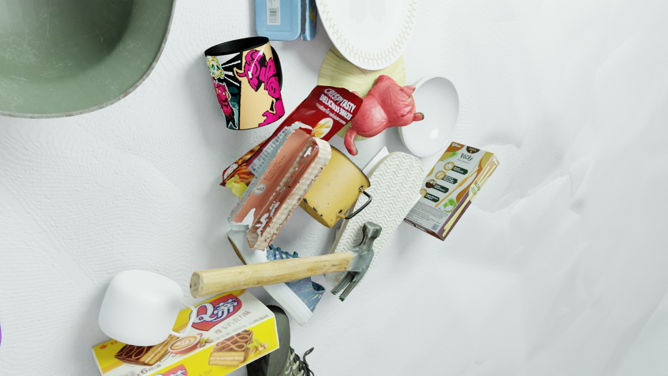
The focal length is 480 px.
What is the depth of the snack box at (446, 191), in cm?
91.7
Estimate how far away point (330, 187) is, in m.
0.688
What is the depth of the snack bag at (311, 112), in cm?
65.8
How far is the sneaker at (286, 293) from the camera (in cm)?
75.1
